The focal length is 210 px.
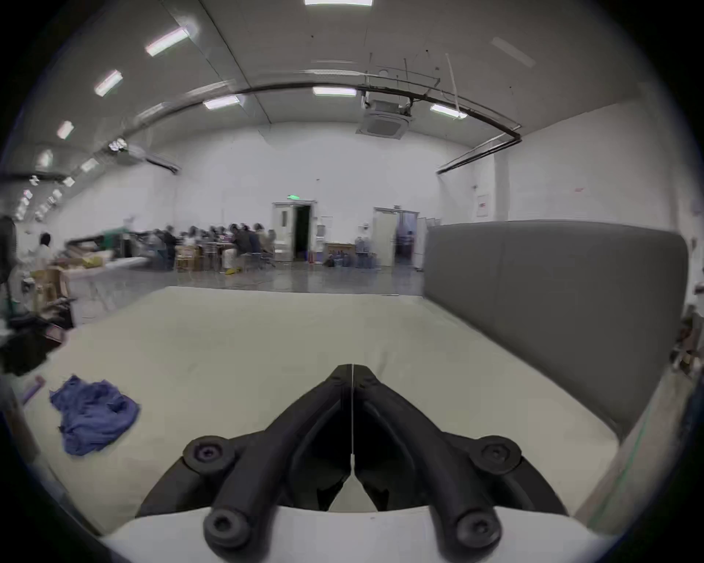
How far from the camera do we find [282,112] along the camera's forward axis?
545.9 cm

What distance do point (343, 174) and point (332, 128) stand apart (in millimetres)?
1930

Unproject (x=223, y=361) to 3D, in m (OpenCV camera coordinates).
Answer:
(-0.389, 0.242, 0.528)

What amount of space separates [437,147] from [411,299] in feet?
27.686

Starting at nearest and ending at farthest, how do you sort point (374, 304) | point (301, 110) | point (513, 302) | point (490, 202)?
1. point (513, 302)
2. point (374, 304)
3. point (301, 110)
4. point (490, 202)

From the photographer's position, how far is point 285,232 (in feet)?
23.158

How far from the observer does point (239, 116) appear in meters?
5.190

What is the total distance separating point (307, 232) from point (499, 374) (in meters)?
7.588

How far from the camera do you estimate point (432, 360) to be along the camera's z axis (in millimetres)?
631

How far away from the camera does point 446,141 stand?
22.508 feet

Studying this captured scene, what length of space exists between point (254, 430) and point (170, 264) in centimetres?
641.5

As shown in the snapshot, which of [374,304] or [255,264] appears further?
[255,264]

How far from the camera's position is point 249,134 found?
19.759 ft

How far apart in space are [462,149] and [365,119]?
6.353 m

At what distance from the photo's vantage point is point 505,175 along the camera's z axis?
19.749ft

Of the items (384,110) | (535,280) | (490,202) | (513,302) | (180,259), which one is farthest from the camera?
(490,202)

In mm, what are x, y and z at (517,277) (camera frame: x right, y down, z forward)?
(633, -17, 638)

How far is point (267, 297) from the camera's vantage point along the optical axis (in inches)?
48.90

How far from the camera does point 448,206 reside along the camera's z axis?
294.85 inches

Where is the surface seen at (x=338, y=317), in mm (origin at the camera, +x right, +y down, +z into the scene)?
(-65, 170, 985)

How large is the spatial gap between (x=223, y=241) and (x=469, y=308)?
17.607ft

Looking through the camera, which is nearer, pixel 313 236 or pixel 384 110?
pixel 384 110

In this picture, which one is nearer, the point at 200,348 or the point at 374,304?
the point at 200,348
